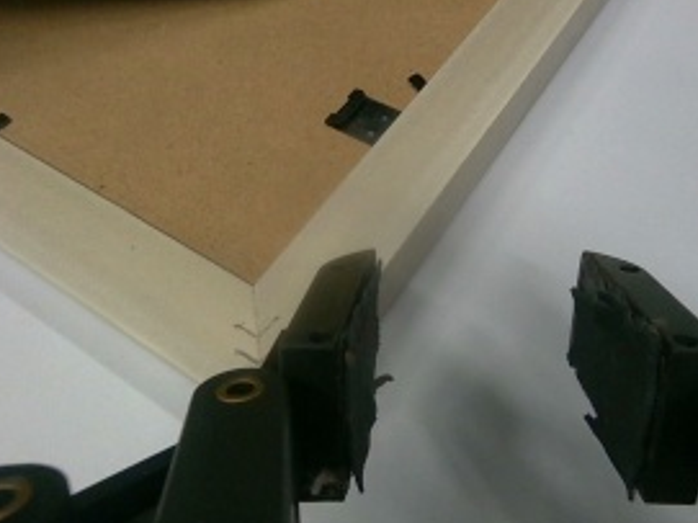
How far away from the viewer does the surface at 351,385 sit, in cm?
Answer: 7.5 centimeters, roughly.
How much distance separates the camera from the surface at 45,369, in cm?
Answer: Its depth is about 14.6 centimeters.
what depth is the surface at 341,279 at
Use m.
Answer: Approximately 0.087 meters.
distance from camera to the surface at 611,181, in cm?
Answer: The camera is 15.0 centimeters from the surface at 611,181.
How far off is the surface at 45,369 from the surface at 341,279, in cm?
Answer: About 9.6 centimeters, straight-line.
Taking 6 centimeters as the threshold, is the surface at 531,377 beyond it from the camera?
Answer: Yes.
